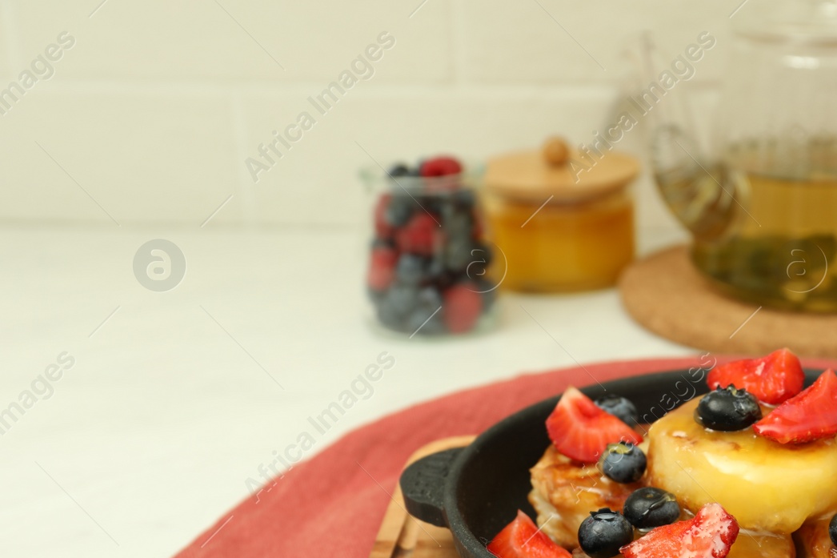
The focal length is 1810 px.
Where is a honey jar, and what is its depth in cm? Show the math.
Position in the image: (560, 218)
Endpoints: (486, 217), (634, 218)
Apparent size = √((634 - 486)² + (218 - 217)²) = 148 px
True size ≈ 8.0 cm
Depth = focal length · true size / apparent size = 1810 · 8.0 / 148 = 97.8 cm
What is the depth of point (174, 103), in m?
1.051
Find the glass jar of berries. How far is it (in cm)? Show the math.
Position in the image: (430, 251)
Endpoints: (422, 162), (438, 335)
Apparent size = √((438 - 422)² + (335 - 162)²) = 174 px
True size ≈ 8.7 cm
Depth = focal length · true size / apparent size = 1810 · 8.7 / 174 = 90.5 cm
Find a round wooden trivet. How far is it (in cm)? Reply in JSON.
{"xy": [803, 332], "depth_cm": 88.7}
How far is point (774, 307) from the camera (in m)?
0.921
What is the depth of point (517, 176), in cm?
95.3
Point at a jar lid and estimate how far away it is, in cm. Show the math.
Position in the image: (558, 174)
Endpoints: (484, 176), (639, 171)
Apparent size = √((639 - 484)² + (176 - 171)²) = 155 px
True size ≈ 8.2 cm
Depth = focal length · true size / apparent size = 1810 · 8.2 / 155 = 95.8 cm
